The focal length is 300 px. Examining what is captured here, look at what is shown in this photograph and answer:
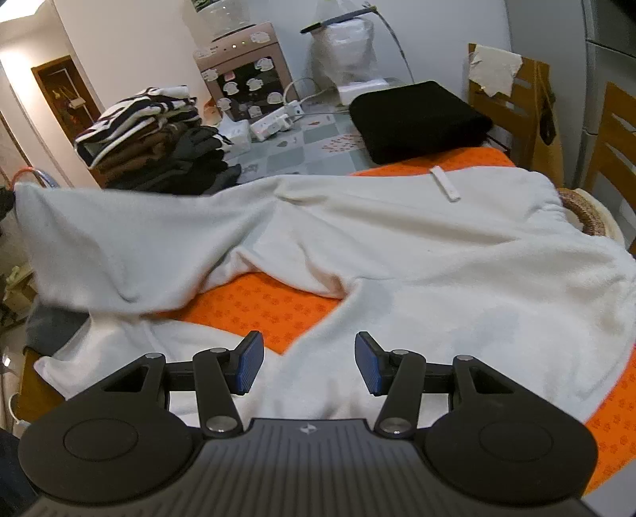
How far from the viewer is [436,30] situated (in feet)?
2.769

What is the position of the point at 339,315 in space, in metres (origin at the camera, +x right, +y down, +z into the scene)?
(0.029, 0.048, 0.299)

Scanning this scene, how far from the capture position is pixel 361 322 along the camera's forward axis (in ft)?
1.004

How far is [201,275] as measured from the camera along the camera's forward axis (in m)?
0.437

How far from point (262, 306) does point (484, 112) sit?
3.976 feet

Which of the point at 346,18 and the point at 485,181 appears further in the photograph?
the point at 346,18

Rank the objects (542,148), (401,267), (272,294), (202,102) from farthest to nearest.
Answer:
(202,102) > (542,148) > (272,294) > (401,267)

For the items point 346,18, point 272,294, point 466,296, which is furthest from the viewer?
point 346,18

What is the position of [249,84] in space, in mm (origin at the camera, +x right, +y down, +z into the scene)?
(-202, -601, 828)

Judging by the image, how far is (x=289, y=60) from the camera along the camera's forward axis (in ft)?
3.052

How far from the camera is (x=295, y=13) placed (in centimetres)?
78.6

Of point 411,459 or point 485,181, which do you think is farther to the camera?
point 485,181

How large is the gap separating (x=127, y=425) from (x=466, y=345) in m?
0.283

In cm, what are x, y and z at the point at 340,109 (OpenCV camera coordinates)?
(9.2, -49.0, 82.9)

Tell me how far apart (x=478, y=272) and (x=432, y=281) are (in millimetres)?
57

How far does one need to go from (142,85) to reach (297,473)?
137.4 cm

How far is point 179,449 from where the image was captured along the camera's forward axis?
0.045m

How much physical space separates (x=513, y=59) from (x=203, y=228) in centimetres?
118.1

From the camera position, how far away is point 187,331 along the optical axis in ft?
1.243

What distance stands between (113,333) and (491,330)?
54.3cm

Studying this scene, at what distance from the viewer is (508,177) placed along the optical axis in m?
0.363

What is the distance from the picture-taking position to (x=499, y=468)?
3.8 centimetres

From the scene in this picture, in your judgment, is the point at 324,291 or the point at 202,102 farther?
the point at 202,102
